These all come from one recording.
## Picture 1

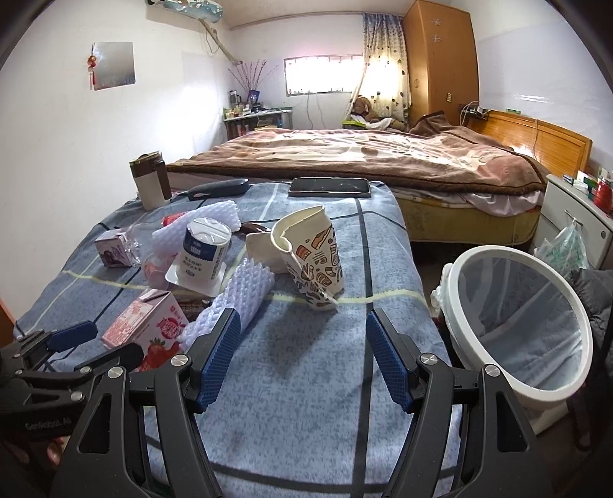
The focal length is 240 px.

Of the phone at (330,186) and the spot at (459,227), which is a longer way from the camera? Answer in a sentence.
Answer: The spot at (459,227) is further away.
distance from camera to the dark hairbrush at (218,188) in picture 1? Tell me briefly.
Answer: About 47.5 centimetres.
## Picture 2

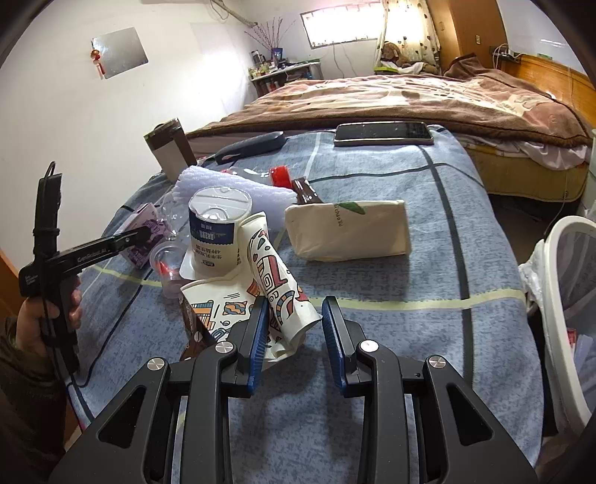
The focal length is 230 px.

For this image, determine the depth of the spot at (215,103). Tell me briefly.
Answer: Around 169.0 centimetres.
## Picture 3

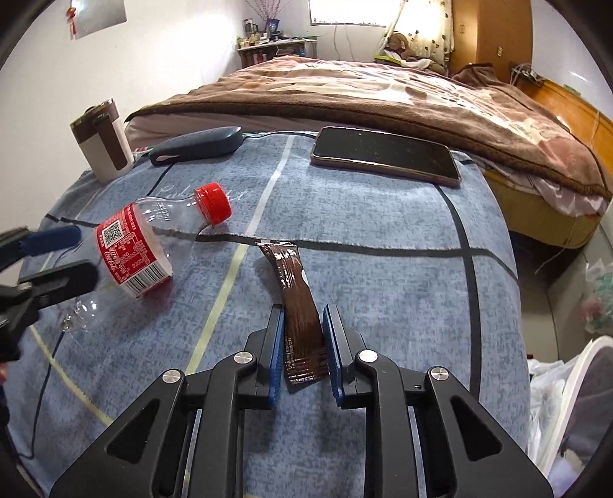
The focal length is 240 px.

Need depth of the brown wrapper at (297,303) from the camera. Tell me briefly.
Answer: About 11.8 centimetres.
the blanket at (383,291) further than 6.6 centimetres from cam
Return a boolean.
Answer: True
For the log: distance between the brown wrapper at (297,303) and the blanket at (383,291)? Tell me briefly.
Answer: About 5.2 centimetres apart.
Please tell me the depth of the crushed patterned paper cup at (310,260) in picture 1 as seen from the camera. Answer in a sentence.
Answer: That's 20.6 centimetres.
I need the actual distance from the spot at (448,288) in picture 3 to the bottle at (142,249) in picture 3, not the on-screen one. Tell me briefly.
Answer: Looks like 18.6 centimetres.
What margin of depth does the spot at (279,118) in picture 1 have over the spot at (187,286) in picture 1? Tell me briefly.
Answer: by 210.4 centimetres
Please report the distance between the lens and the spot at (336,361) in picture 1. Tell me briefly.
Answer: 16.4 centimetres from the camera.
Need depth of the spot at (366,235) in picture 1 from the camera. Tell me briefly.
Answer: About 29.7 centimetres from the camera.
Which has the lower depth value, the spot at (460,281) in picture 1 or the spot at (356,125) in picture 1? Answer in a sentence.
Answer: It's the spot at (460,281) in picture 1.
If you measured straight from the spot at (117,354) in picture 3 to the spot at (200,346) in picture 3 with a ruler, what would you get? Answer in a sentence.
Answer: I get 7.1 centimetres.
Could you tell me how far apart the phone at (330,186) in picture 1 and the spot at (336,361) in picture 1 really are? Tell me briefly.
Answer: 35.7 centimetres or so.
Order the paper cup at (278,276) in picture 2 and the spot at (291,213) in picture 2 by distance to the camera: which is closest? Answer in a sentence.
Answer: That's the paper cup at (278,276) in picture 2.
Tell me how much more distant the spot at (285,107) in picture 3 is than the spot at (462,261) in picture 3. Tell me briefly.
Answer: By about 36.1 centimetres.
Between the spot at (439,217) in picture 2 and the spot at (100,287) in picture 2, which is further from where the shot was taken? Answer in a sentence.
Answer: The spot at (100,287) in picture 2 sits farther back.
